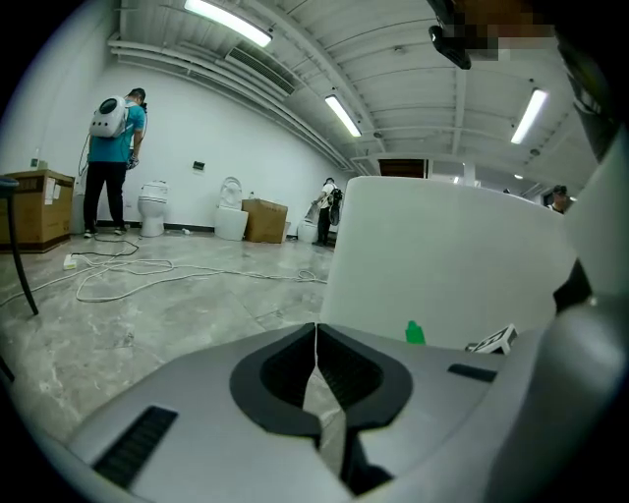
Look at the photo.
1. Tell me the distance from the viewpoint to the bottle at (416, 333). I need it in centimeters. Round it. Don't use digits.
Twenty-two centimetres.
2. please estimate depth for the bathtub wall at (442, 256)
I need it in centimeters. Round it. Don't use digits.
Thirty-two centimetres.
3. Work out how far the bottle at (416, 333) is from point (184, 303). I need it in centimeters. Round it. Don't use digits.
Seventy-four centimetres.
